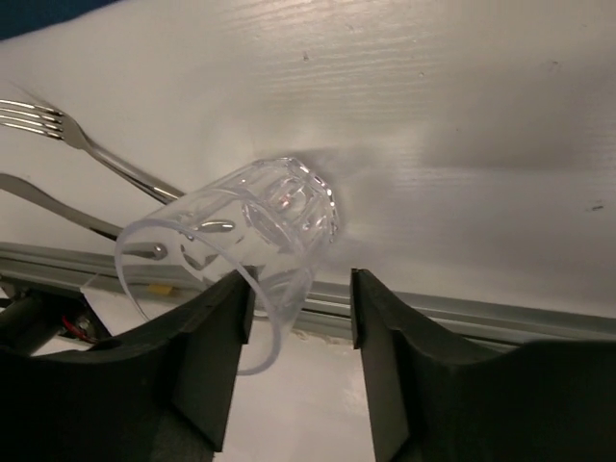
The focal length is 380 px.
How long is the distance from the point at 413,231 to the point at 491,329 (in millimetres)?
76

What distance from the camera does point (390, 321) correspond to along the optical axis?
90mm

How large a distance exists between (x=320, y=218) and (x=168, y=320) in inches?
4.85

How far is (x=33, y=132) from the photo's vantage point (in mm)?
300

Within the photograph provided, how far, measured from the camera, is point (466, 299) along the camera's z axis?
211 millimetres

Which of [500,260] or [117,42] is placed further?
[117,42]

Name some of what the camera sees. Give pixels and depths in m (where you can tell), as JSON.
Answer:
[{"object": "thin steel fork", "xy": [91, 146], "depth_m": 0.277}, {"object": "glass", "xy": [241, 241]}]

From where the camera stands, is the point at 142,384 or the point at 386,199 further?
the point at 386,199

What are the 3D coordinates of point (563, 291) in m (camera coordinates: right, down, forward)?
(0.121, 0.031, 0.183)

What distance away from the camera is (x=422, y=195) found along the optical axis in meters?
0.187

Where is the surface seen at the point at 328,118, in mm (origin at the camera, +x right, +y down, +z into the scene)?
(6, -54, 185)

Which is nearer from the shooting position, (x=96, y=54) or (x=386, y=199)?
(x=386, y=199)

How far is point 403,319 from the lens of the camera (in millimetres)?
93

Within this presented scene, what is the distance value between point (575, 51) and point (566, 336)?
142mm

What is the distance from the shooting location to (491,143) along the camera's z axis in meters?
0.160

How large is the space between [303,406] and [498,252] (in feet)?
0.788

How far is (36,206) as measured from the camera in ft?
1.206

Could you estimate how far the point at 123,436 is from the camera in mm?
60
